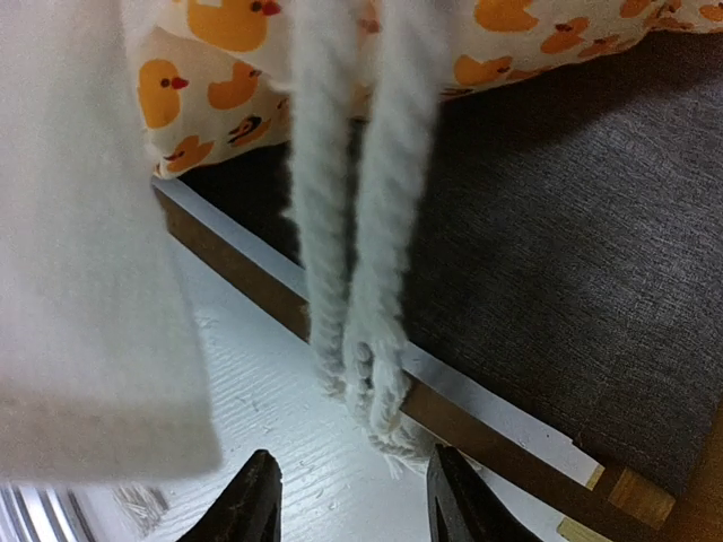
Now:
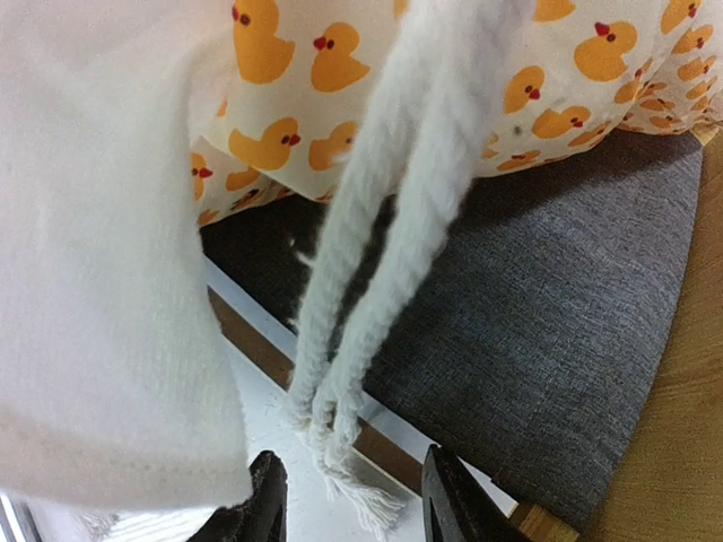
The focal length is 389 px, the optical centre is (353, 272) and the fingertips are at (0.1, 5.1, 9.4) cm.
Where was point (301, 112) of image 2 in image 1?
out of view
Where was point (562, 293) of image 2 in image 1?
[631, 213]
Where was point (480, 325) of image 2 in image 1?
[544, 255]
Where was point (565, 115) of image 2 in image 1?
out of view
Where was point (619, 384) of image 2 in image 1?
[709, 315]
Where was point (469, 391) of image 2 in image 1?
[539, 334]
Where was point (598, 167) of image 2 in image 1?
[648, 78]
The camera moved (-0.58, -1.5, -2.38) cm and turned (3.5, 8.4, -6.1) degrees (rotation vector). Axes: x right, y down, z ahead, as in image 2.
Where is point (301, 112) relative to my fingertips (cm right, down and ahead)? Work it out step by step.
Match in image 1: out of view, so can't triangulate
Depth ~ 7.7 cm
Right of the camera ~ -1.1 cm
Down from the camera ~ -3.4 cm
From the fingertips = (right, down, depth) - fingertips = (-1.1, -3.4, 7.7) - (0.1, 5.1, 9.4) = (-1.2, -8.5, -1.7) cm
Between the fingers? no
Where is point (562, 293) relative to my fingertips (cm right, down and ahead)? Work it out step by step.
Match in image 1: (631, 213)
Lens distortion: too large to triangulate
Depth ~ 17.2 cm
Right of the camera ~ 10.2 cm
Down from the camera ~ 1.0 cm
From the fingertips = (right, down, depth) - fingertips = (10.2, 1.0, 17.2) - (0.1, 5.1, 9.4) = (10.1, -4.1, 7.8) cm
Between the fingers? no
